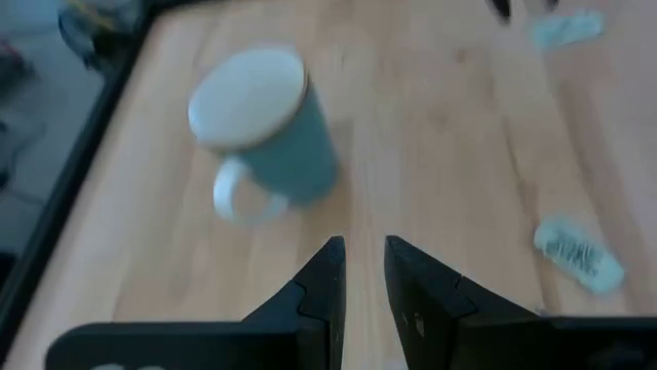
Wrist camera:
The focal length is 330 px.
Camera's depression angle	58°
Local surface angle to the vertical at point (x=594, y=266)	90°
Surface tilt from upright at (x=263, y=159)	3°
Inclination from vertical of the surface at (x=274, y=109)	89°
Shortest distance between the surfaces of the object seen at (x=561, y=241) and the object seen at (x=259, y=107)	16.3 centimetres
